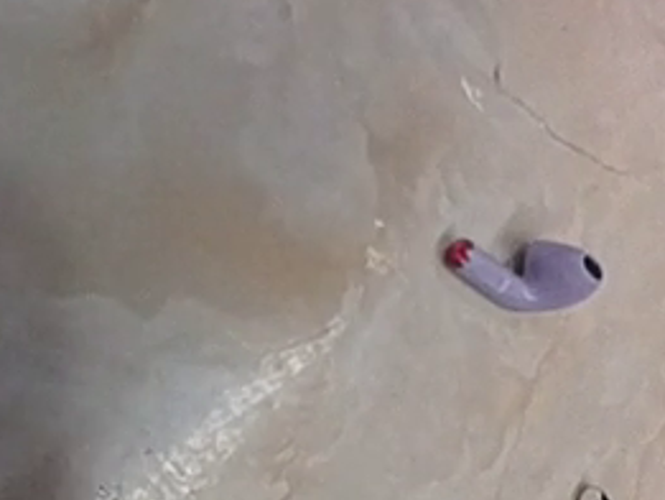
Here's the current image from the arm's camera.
### Identify whichever of the spot at (47, 292) and the lavender earbud at (531, 276) lies farther from the camera. Use a full sentence.
For the spot at (47, 292) versus the lavender earbud at (531, 276), the deeper object is the lavender earbud at (531, 276).

### Give me the depth of the spot at (121, 146). Use m. Use a full sentence.
The spot at (121, 146) sits 0.130m from the camera.

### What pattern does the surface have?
Mottled, stone-like with veins

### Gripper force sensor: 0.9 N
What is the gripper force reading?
The gripper force reading is 0.9 N.

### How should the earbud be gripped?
Gently, without squeezing hard

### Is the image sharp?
No, it's somewhat blurry

